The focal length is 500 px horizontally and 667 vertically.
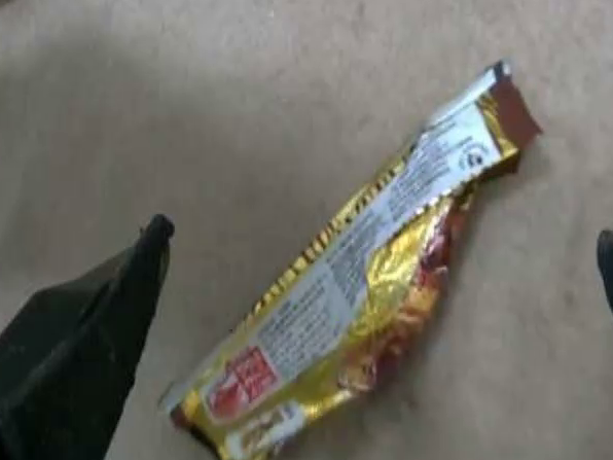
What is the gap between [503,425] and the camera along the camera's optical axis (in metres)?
0.172

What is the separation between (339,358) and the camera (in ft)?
0.621

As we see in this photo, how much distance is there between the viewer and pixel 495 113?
191 mm

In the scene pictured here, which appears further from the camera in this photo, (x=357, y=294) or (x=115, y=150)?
(x=115, y=150)

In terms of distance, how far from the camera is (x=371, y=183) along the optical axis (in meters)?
0.200

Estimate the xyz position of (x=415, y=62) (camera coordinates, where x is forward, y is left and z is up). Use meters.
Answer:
(0.221, -0.049, 0.056)

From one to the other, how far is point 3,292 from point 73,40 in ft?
0.368

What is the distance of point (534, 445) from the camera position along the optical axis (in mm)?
167

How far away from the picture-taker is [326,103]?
23.1 centimetres

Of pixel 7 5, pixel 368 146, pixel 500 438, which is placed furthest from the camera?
pixel 7 5

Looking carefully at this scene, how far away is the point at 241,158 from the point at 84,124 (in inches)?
3.89

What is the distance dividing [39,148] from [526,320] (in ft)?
0.847

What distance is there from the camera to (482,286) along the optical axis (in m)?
0.187

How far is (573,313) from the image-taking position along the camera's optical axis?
17.3cm

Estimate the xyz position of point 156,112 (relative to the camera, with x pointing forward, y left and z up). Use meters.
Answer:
(0.265, 0.076, 0.045)

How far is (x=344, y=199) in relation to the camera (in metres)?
0.215

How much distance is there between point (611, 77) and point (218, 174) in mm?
172

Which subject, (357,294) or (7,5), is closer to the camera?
(357,294)

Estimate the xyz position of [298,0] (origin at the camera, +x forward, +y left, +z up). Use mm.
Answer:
(252, 3, 85)

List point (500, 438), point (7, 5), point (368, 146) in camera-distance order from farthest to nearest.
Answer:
point (7, 5), point (368, 146), point (500, 438)

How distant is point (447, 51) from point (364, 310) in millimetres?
95

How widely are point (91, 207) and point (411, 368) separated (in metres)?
0.174
